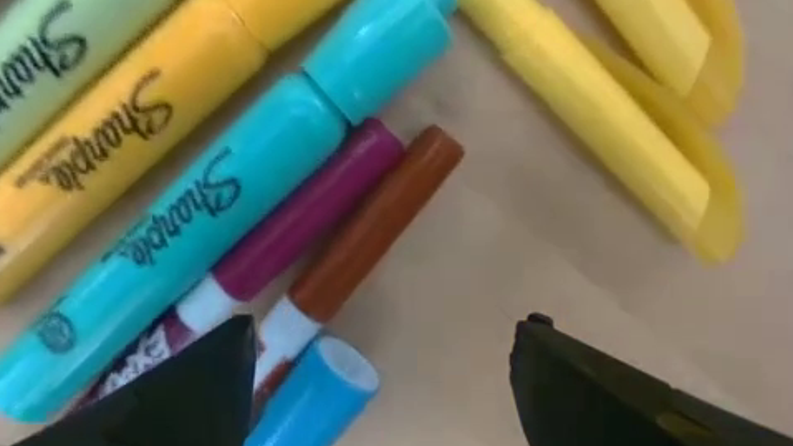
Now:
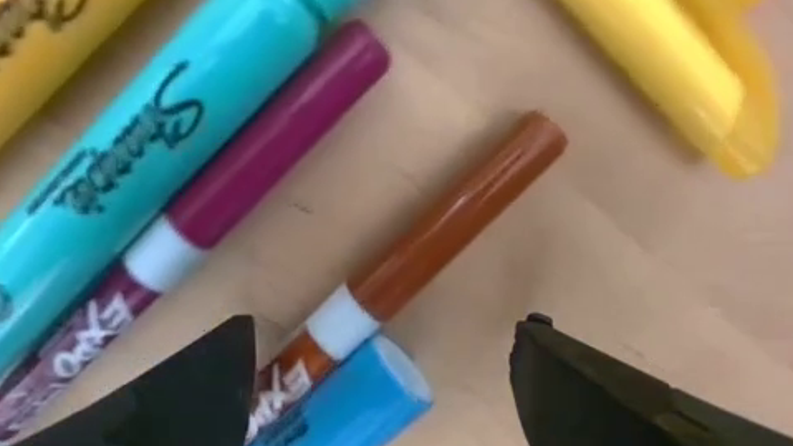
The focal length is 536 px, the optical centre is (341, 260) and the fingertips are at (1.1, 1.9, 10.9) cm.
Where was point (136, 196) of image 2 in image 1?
[184, 254]
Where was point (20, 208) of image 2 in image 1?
[96, 259]
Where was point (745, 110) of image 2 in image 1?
[712, 205]
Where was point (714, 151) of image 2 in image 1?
[688, 239]
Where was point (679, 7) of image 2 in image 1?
[655, 123]
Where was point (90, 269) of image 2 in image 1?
[149, 314]
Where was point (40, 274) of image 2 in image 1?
[109, 317]
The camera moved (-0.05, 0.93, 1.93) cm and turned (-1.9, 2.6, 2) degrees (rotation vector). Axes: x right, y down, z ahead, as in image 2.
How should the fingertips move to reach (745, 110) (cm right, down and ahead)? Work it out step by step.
Match in image 1: (712, 205)
Lens distortion: small
Corrected for the turn = (712, 205) rotated by (1.9, -2.6, -2) degrees = (676, 177)
Disparity in x = 676 - 745 = -69 px
Pixels from centre = 676 - 341 = 335 px
Depth = (focal length · move right - pixels from centre · move ahead) / disparity = (536 · (-0.05) - 335 · 1.93) / (-69) = (-26.8 - 646.55) / (-69) = -673.35 / (-69) = 9.8 cm
Right of the camera ≈ 7.5 cm
Down from the camera ≈ -2.8 cm
Offset = (right, down, depth) - fingertips = (7.5, -2.8, 9.8) - (1.1, 1.9, 10.9) = (6.4, -4.7, -1.1) cm
If I closed now, would that point be between the fingertips? no
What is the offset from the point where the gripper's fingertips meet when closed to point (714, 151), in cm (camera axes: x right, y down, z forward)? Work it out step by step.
Match in image 1: (688, 239)
Lens distortion: small
Corrected for the turn = (688, 239) rotated by (1.9, -2.6, -2) degrees = (654, 211)
Disparity in x = 654 - 714 = -60 px
Pixels from centre = 654 - 341 = 313 px
Depth = (focal length · move right - pixels from centre · move ahead) / disparity = (536 · (-0.05) - 313 · 1.93) / (-60) = (-26.8 - 604.09) / (-60) = -630.89 / (-60) = 10.5 cm
Right of the camera = (x - centre x) · depth / focal length = (714 - 341) · 10.5 / 536 = 7.3 cm
Down from the camera = (y - centre y) · depth / focal length = (151 - 260) · 10.5 / 536 = -2.1 cm
Offset = (right, down, depth) - fingertips = (7.3, -2.1, 10.5) - (1.1, 1.9, 10.9) = (6.2, -4.0, -0.4) cm
If I closed now, would that point be between the fingertips? no
